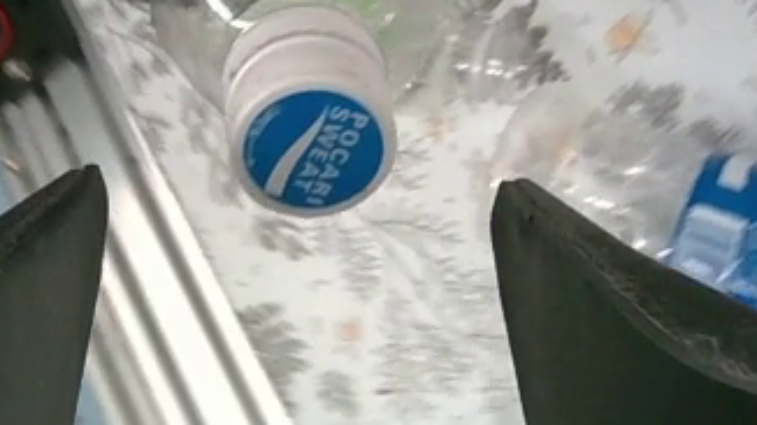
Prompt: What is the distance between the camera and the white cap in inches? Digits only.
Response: 6.0

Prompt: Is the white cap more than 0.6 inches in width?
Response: Yes

